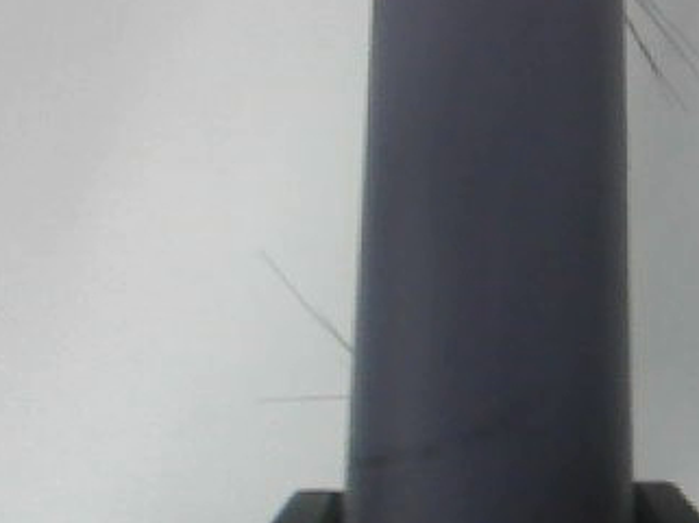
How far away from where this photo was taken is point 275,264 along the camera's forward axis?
0.334 meters

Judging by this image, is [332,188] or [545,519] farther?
[332,188]

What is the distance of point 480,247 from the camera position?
10.0cm

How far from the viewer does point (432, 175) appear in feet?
0.338

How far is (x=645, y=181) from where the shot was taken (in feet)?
1.065

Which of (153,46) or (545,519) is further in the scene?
(153,46)

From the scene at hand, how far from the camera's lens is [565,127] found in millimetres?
103

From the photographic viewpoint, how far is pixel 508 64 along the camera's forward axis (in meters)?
0.103

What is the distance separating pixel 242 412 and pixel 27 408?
0.211 ft

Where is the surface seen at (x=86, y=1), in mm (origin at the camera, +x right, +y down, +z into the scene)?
(-78, -78, 340)

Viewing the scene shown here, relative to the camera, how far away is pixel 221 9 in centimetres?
33.6

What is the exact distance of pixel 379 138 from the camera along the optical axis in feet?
0.354

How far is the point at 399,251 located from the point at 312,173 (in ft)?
0.762

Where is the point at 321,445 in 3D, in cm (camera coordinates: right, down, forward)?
(-0.8, 5.6, 33.3)

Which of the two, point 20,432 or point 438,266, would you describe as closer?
point 438,266

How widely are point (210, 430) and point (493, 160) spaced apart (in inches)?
9.80

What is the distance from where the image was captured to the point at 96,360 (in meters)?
0.340

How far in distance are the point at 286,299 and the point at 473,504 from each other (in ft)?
0.792

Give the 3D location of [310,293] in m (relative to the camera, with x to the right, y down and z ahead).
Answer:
(-0.012, 0.010, 0.333)

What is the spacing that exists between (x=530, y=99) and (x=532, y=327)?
0.022 m

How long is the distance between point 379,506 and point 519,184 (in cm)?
3.2
